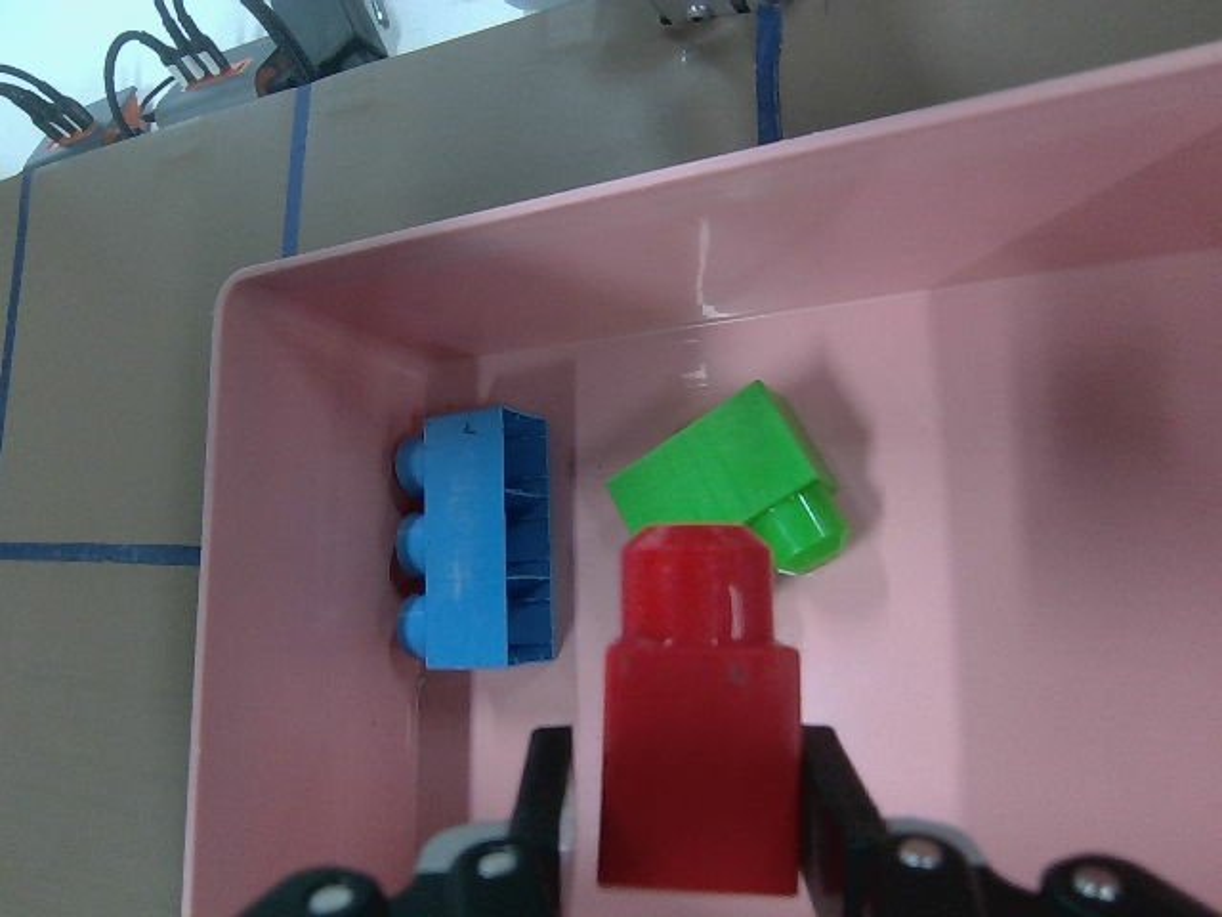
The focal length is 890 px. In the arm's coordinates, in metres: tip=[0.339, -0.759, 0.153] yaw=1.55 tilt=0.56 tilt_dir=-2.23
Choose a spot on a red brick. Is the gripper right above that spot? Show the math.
Red brick: pixel (697, 705)
Going straight down, the gripper lands at: (680, 778)
Error right in the image ≈ 0.012 m
Error up in the image ≈ 0.014 m
Image right, in the arm's axes = (cos(yaw), sin(yaw)) = (cos(1.55), sin(1.55)) = (0.021, 1.000)
Image up, in the arm's axes = (-sin(yaw), cos(yaw)) = (-1.000, 0.021)
Move = error right · image right + error up · image up = 0.012 · (0.021, 1.000) + 0.014 · (-1.000, 0.021) = (-0.014, 0.012) m
New position = tip + move = (0.339, -0.759) + (-0.014, 0.012) = (0.325, -0.747) m
Length of the move = √((-0.014)² + 0.012²) = 0.018 m
Lined up (within 0.02 m)? 0.018 < 0.02, so yes
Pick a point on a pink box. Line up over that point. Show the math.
Pink box: pixel (919, 211)
Going straight down, the gripper lands at: (680, 778)
Error right in the image ≈ 0.041 m
Error up in the image ≈ 0.139 m
Image right, in the arm's axes = (cos(yaw), sin(yaw)) = (cos(1.55), sin(1.55)) = (0.021, 1.000)
Image up, in the arm's axes = (-sin(yaw), cos(yaw)) = (-1.000, 0.021)
Move = error right · image right + error up · image up = 0.041 · (0.021, 1.000) + 0.139 · (-1.000, 0.021) = (-0.138, 0.044) m
New position = tip + move = (0.339, -0.759) + (-0.138, 0.044) = (0.201, -0.715) m
Length of the move = √((-0.138)² + 0.044²) = 0.145 m
Already lined up (within 0.02 m)? 0.145 ≥ 0.02, so no
